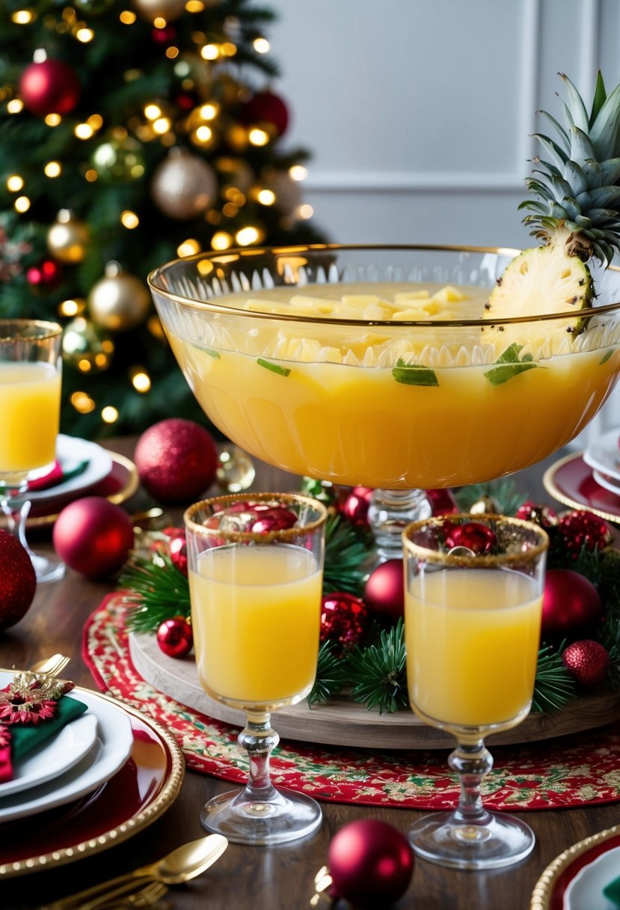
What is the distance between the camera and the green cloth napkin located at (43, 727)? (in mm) 812 millimeters
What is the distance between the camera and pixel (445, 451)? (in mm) 906 millimeters
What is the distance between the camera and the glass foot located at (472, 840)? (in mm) 785 millimeters
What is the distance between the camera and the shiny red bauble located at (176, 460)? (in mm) 1261 millimeters
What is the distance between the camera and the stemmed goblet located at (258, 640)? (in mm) 791 millimeters
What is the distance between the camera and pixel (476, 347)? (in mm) 870 millimeters
